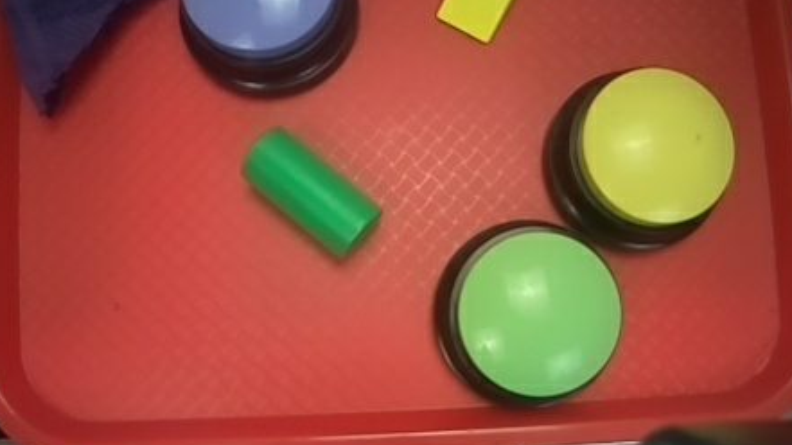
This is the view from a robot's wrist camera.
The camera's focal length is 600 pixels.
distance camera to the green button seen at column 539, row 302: 25.3 cm
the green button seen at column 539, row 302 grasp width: 7.1 cm
